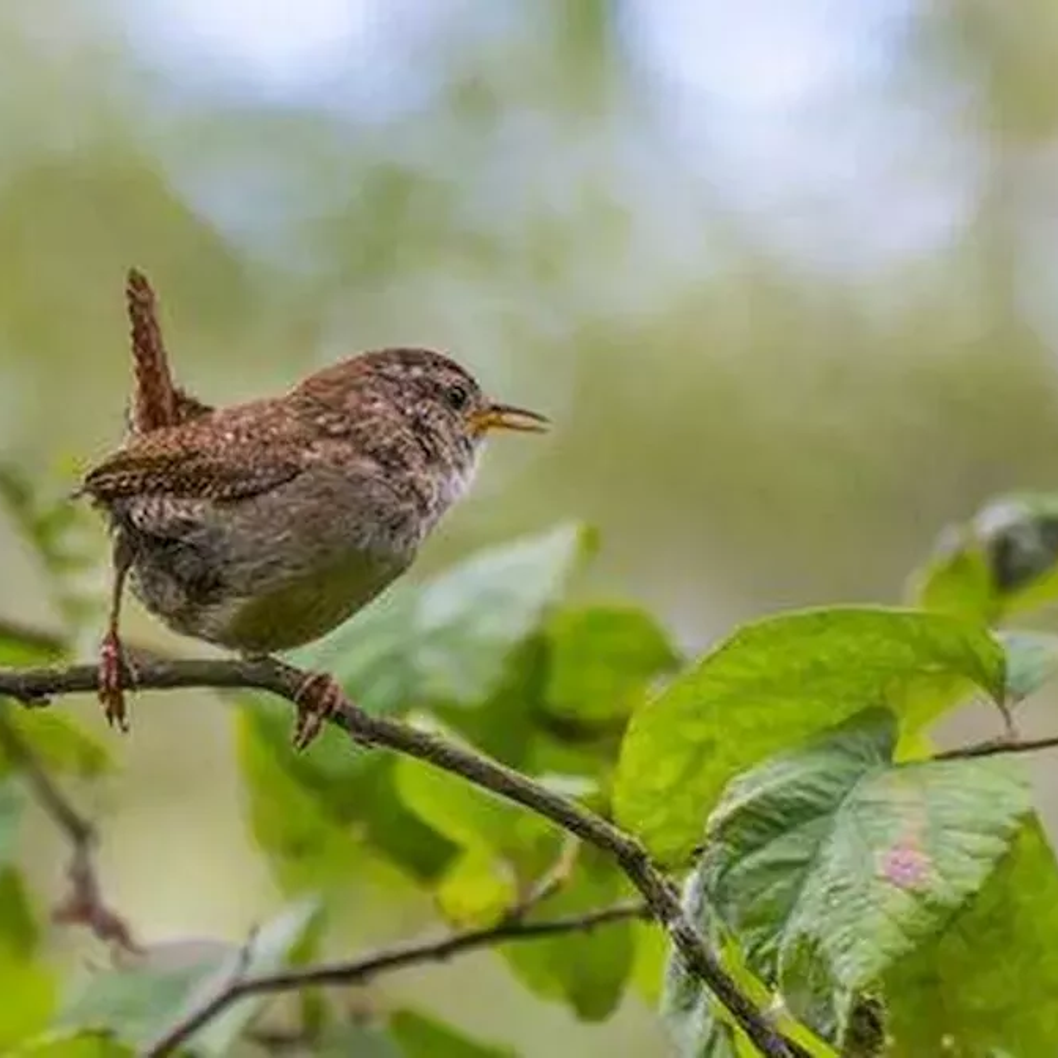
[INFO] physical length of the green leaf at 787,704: 6cm
